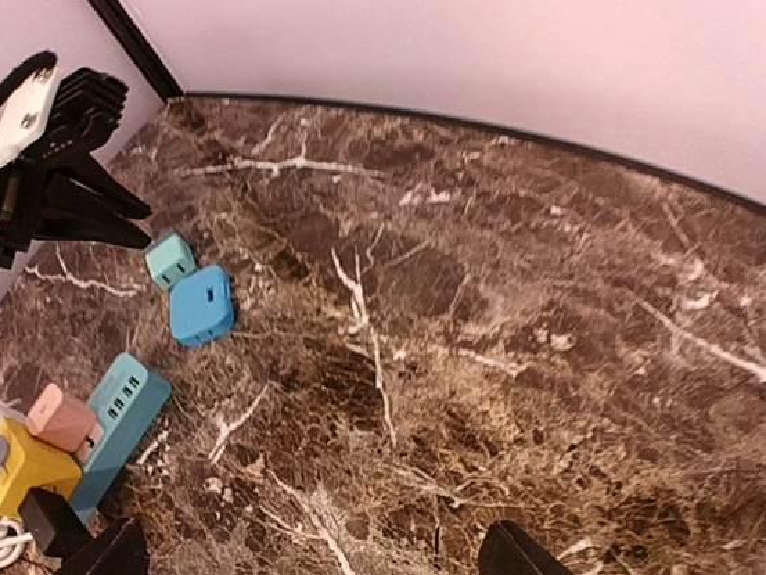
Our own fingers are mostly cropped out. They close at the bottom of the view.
> After going 10 inches forward, am I still short of the yellow cube adapter? (Y/N)
N.
> With 10 inches more along my pointing direction, would I still be short of the pink charger at 60,421? (Y/N)
N.
> How far must you still advance to be level with the teal power strip?
9.1 inches.
> Measure the sideways offset of the pink charger at 60,421 from the jaws.
Left 7.7 inches.
